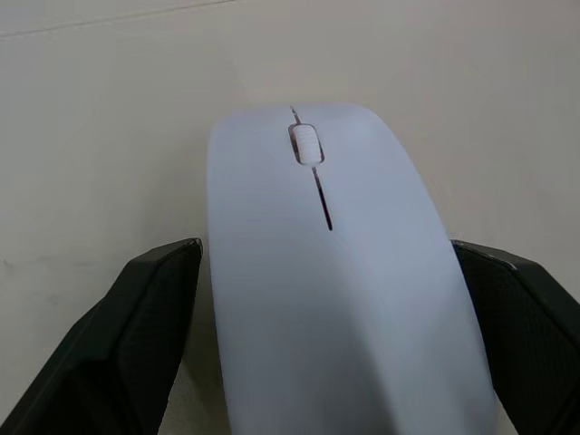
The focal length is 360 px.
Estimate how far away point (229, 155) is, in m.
0.093
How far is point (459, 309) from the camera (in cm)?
7.4
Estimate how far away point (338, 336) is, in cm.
6.7
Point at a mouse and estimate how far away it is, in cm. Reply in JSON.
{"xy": [326, 271], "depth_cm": 7.3}
